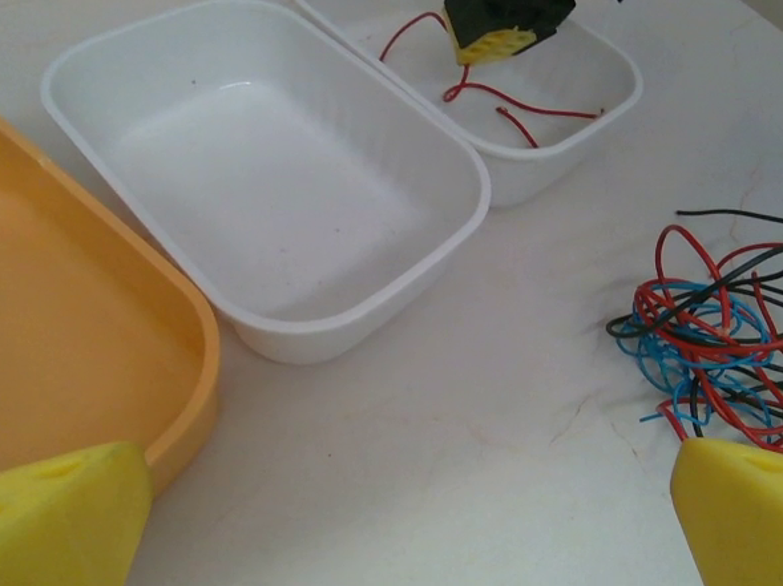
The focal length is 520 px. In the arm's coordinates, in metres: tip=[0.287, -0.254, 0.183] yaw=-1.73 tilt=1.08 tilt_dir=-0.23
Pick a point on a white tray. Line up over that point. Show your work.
White tray: pixel (295, 181)
Where the gripper would land: (355, 574)
Error right in the image: about -0.052 m
Error up in the image: about 0.225 m
Image right, in the arm's axes = (cos(yaw), sin(yaw)) = (cos(-1.73), sin(-1.73)) = (-0.159, -0.987)
Image up, in the arm's axes = (-sin(yaw), cos(yaw)) = (0.987, -0.159)
Move = error right * image right + error up * image up = -0.052 * (-0.159, -0.987) + 0.225 * (0.987, -0.159) = (0.230, 0.016) m
New position = tip + move = (0.287, -0.254) + (0.230, 0.016) = (0.517, -0.238) m
Distance to move = sqrt(0.230^2 + 0.016^2) = 0.231 m
Lined up to begin with (within 0.02 m)? 0.231 >= 0.02, so no
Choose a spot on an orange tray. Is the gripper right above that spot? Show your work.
Orange tray: pixel (97, 340)
Where the gripper would land: (355, 574)
Error right in the image: about -0.139 m
Error up in the image: about 0.101 m
Image right, in the arm's axes = (cos(yaw), sin(yaw)) = (cos(-1.73), sin(-1.73)) = (-0.159, -0.987)
Image up, in the arm's axes = (-sin(yaw), cos(yaw)) = (0.987, -0.159)
Move = error right * image right + error up * image up = -0.139 * (-0.159, -0.987) + 0.101 * (0.987, -0.159) = (0.122, 0.121) m
New position = tip + move = (0.287, -0.254) + (0.122, 0.121) = (0.409, -0.133) m
Distance to move = sqrt(0.122^2 + 0.121^2) = 0.172 m
Lined up (within 0.02 m)? 0.172 >= 0.02, so no
